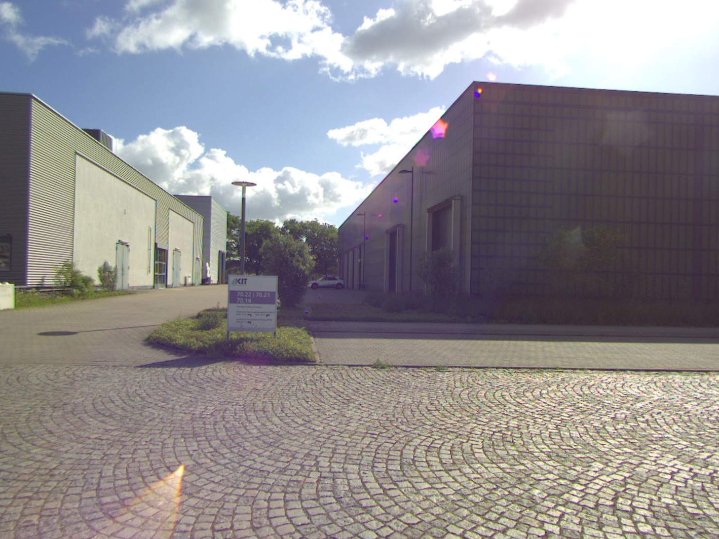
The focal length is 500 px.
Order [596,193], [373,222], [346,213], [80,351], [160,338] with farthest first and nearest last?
[346,213]
[373,222]
[596,193]
[160,338]
[80,351]

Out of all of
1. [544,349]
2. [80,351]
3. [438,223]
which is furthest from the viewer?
[438,223]

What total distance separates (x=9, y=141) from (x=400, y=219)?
2521 cm

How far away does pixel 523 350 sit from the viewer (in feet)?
31.7

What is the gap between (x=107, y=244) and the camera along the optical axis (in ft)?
102

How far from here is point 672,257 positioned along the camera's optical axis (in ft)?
83.2

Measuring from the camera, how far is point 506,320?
15.4 m

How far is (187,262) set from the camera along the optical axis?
5627 cm

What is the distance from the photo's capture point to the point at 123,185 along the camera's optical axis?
34.1 m

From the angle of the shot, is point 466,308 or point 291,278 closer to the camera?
point 466,308

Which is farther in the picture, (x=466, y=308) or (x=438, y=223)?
(x=438, y=223)

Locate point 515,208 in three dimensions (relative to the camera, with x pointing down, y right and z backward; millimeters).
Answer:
(-2789, 7379, -24198)

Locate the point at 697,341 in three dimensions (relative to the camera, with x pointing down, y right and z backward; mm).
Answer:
(1617, 7877, -12054)

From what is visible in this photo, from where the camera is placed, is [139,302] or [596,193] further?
[596,193]

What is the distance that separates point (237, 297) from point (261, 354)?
4.65 feet

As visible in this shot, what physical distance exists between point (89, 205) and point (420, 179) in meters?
20.1

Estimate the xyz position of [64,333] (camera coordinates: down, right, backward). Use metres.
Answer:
(1.22, -5.87, -9.63)

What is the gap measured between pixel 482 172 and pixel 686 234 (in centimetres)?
1071

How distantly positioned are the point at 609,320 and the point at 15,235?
2371cm

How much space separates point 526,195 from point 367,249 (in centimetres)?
3066

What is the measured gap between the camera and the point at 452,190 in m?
25.3

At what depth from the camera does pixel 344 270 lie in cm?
7449

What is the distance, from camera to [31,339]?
887 cm
